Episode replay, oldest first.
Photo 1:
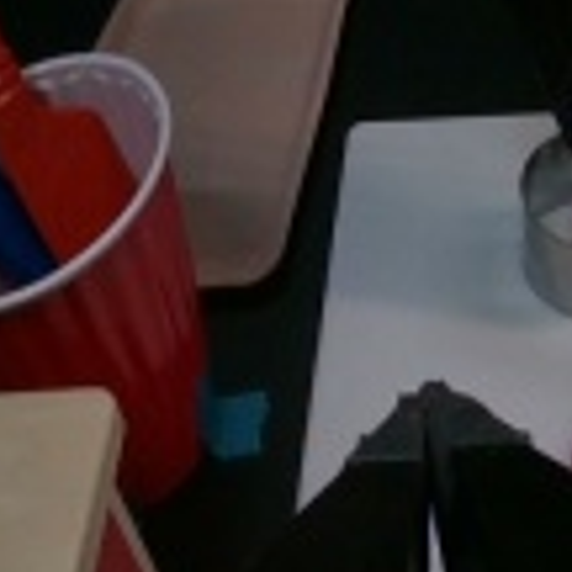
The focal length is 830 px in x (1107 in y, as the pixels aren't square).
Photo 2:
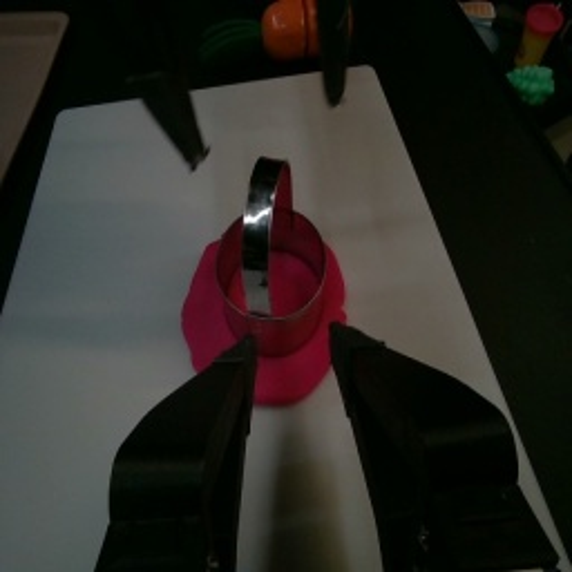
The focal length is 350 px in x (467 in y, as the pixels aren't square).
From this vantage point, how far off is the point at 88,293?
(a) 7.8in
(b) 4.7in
a
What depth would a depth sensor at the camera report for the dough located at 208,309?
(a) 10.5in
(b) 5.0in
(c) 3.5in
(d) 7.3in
d
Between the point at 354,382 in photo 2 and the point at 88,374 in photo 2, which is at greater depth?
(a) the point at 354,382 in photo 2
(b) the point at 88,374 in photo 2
b
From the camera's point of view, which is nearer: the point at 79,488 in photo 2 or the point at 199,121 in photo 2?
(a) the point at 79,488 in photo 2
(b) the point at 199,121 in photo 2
a
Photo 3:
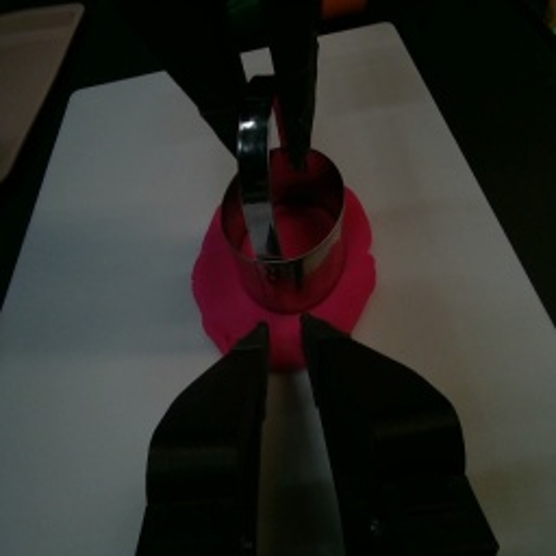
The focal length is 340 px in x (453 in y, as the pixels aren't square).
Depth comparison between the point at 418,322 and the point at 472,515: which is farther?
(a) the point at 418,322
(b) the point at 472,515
a
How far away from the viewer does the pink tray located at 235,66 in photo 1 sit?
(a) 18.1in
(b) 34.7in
a
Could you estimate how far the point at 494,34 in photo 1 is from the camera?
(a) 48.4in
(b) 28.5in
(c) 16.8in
c
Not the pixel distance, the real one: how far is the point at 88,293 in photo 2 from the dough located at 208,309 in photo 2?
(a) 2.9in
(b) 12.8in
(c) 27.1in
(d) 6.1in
a
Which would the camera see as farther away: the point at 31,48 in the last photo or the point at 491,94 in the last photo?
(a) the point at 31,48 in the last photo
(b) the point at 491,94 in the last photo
a
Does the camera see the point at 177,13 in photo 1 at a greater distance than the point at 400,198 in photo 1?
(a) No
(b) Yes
b
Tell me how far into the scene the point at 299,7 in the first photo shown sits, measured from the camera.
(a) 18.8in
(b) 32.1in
a
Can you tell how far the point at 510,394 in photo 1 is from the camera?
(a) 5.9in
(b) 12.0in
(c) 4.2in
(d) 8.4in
b
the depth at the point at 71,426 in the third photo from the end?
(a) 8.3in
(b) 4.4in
a
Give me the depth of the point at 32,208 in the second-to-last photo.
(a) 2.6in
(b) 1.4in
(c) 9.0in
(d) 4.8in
c
